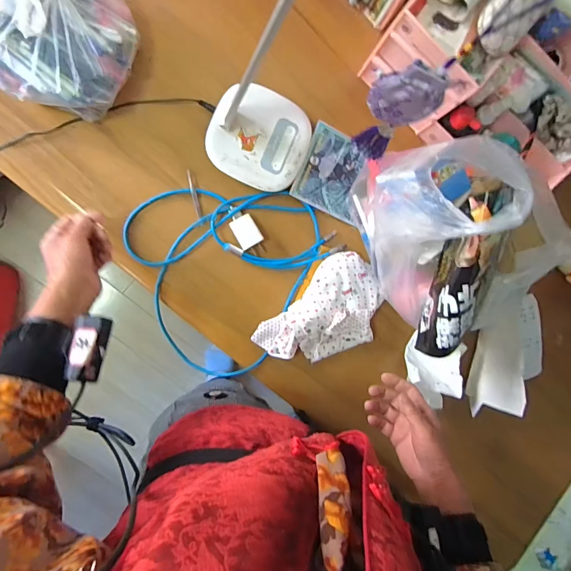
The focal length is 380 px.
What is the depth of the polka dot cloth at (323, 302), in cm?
60.9
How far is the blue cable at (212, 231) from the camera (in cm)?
61.1
